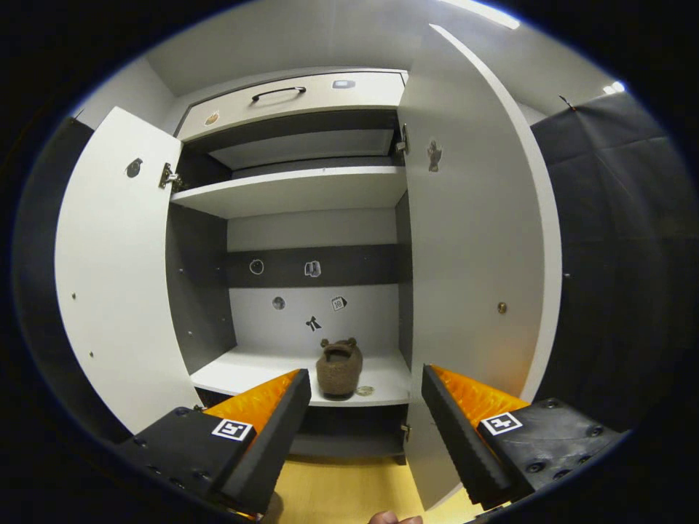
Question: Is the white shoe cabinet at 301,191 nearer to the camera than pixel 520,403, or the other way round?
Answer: pixel 520,403

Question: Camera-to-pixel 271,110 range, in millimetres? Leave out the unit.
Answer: 343

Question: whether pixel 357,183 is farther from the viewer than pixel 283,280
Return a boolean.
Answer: False

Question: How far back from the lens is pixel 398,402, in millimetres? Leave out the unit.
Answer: 341

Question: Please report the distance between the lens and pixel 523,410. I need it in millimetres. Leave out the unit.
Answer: 57

